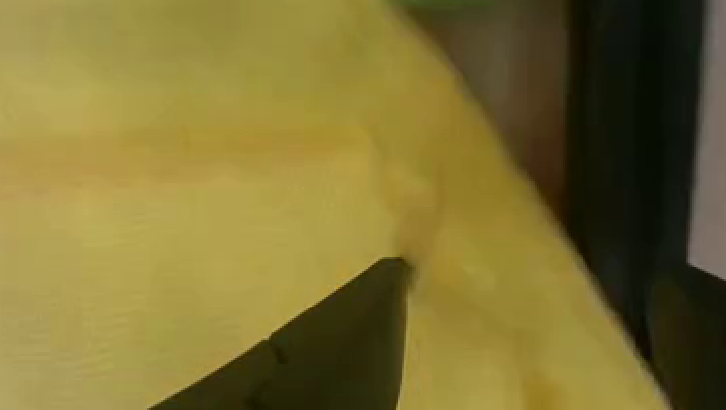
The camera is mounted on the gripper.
depth of the spot at column 195, row 261
Answer in centimetres.
12.9 cm
depth of the spot at column 725, row 225
Answer in centimetres.
12.4 cm
depth of the spot at column 705, row 385
Answer in centimetres.
8.2 cm
depth of the spot at column 510, row 62
Answer in centimetres.
12.1 cm
depth of the spot at column 20, row 20
Answer in centimetres.
11.4 cm
depth of the spot at column 508, row 60
Answer in centimetres.
12.1 cm
Depth to the spot at column 615, row 299, please. Answer in centimetres.
12.8 cm
